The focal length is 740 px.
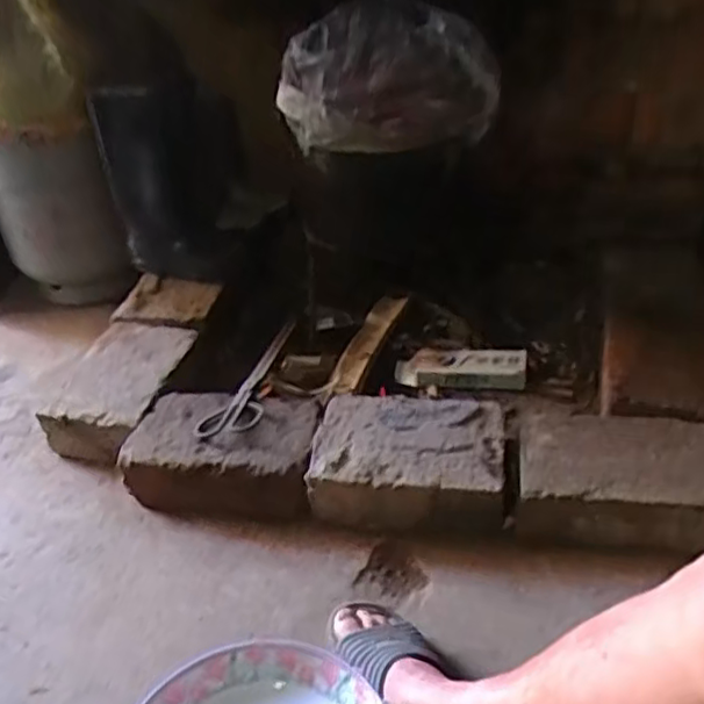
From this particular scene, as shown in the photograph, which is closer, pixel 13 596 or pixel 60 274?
pixel 13 596

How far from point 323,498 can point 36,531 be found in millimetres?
445

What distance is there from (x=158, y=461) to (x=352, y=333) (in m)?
0.504

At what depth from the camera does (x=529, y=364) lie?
1344 mm

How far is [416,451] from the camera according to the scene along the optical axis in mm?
1041

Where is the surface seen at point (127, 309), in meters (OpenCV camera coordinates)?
(-0.445, -0.084, 1.462)

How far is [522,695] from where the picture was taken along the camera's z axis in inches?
24.48

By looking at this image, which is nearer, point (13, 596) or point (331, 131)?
point (13, 596)

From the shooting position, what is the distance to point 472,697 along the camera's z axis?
0.678 m

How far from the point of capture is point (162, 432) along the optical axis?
1.170 m

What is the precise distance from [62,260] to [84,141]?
0.308m

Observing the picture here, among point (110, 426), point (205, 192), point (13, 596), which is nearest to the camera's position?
point (13, 596)

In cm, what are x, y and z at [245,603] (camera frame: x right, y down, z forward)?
(-13.5, 32.0, 94.0)

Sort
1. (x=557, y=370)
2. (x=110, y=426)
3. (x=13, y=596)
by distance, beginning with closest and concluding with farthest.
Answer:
(x=13, y=596) < (x=110, y=426) < (x=557, y=370)

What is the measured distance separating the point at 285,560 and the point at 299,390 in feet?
1.400

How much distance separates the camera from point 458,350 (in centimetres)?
140.7

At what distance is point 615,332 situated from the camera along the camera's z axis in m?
1.188

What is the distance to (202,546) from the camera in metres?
1.038

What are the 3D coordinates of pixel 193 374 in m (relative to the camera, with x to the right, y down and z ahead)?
(-0.311, 0.044, 1.449)

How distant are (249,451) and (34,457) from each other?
1.376ft

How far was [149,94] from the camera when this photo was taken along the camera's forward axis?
148.8cm

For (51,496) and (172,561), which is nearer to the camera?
(172,561)

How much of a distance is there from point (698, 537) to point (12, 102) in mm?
1399
